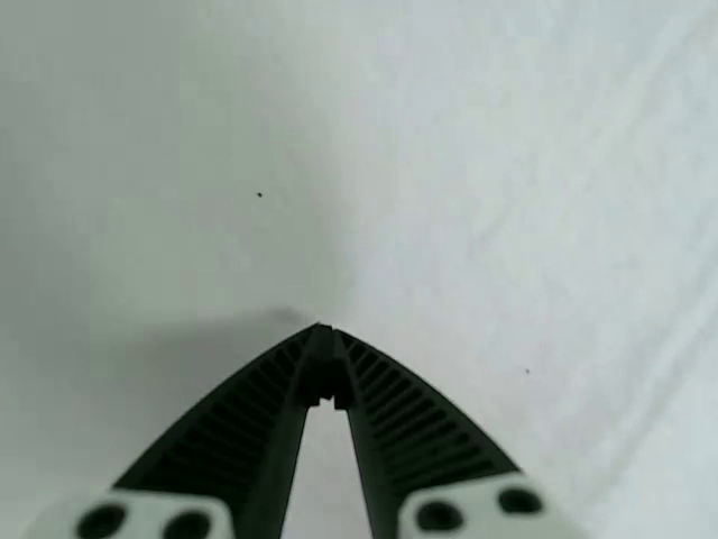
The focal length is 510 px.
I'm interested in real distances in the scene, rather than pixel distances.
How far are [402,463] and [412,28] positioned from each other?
87 millimetres

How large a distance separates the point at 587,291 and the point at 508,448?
0.156ft

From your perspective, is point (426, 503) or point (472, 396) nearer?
point (426, 503)

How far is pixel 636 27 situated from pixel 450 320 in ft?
0.25

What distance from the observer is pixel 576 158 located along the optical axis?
0.11 metres

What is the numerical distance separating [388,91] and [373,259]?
0.04m

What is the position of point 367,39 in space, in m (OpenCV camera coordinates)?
(0.002, -0.050, 0.111)

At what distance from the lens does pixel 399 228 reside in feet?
0.40

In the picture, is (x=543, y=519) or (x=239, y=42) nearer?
(x=543, y=519)

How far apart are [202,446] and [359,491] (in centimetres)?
7.2

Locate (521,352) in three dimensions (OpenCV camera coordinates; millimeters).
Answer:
(41, 21, 128)

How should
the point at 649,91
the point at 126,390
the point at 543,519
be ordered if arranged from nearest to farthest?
the point at 543,519 < the point at 649,91 < the point at 126,390

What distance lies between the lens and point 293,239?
4.95 inches

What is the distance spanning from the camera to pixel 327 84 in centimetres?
11.4

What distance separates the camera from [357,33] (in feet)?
0.36

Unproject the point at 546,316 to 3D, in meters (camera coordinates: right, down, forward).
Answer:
(0.046, 0.011, 0.125)

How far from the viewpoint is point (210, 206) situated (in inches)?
4.93

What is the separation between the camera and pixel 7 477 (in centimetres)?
15.6

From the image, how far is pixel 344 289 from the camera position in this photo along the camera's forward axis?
128 mm

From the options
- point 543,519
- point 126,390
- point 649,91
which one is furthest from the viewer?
point 126,390

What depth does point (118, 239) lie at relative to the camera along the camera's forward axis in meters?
0.13

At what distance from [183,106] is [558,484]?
0.448 ft
